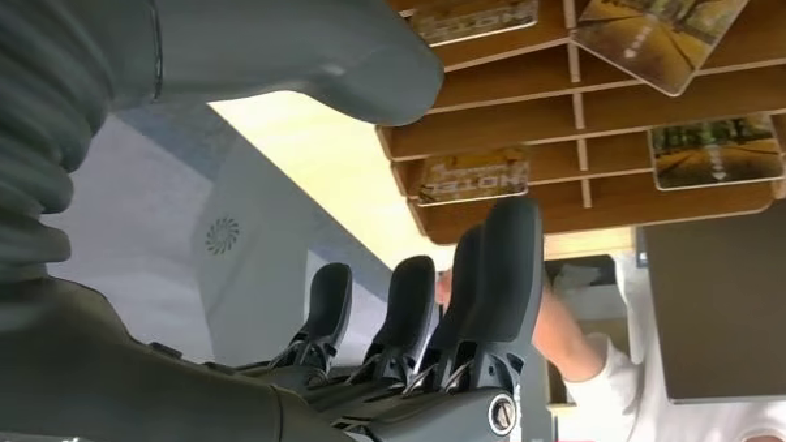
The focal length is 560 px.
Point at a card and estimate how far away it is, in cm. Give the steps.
Position in the image: (711, 151)
Opposite edges: (654, 161), (779, 145)
Apparent size = √((779 − 654)² + (161 − 145)²) = 126 px
Physical size ≈ 5.4 cm
Depth = focal length × physical size ÷ apparent size = 560 × 5.4 ÷ 126 = 24.0 cm
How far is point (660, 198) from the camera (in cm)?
30.6
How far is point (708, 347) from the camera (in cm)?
37.4
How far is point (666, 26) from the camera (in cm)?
22.8
